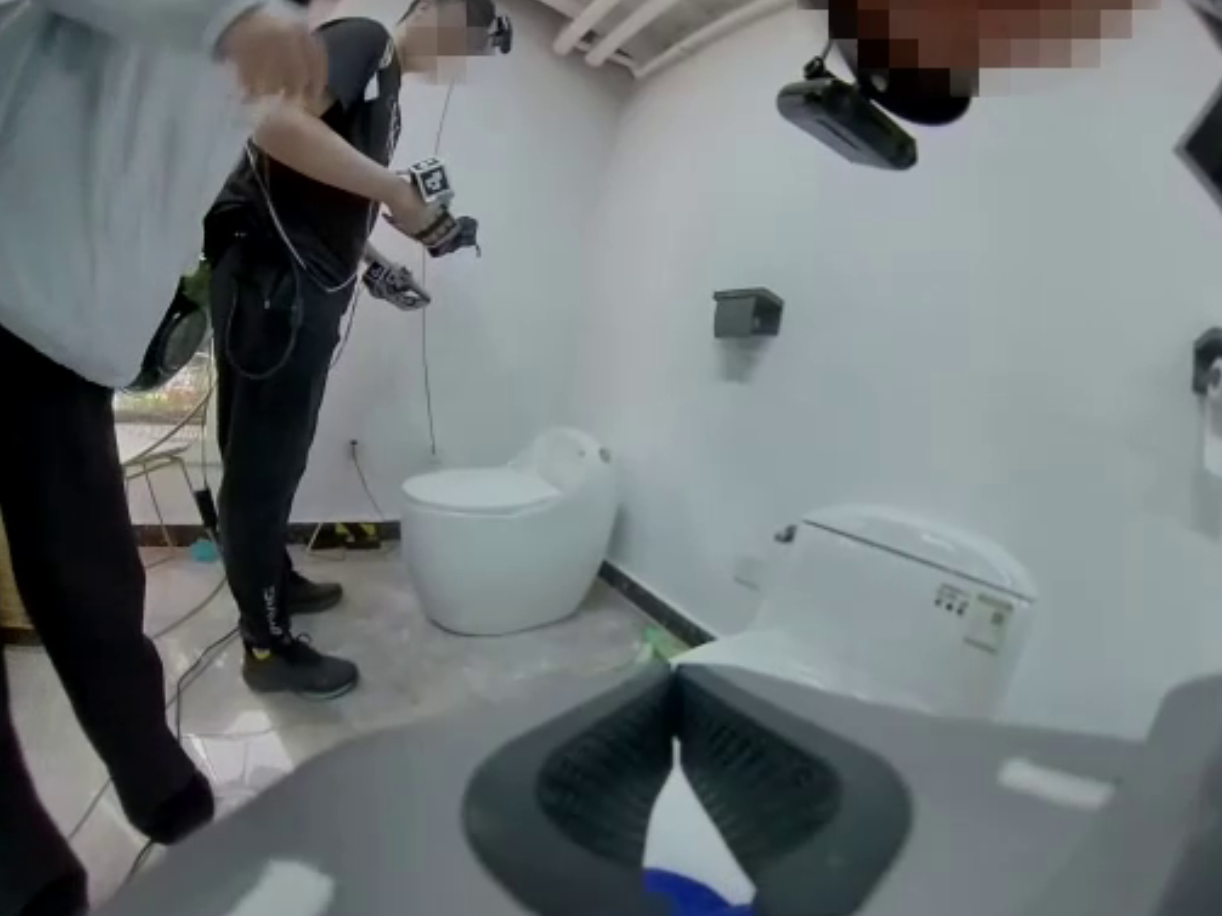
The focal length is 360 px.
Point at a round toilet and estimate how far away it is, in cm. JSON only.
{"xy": [504, 550], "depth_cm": 93.2}
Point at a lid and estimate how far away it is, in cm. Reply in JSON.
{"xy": [450, 489], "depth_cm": 90.3}
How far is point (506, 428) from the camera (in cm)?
158.8
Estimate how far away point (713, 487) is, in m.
1.111
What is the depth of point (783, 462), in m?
0.947
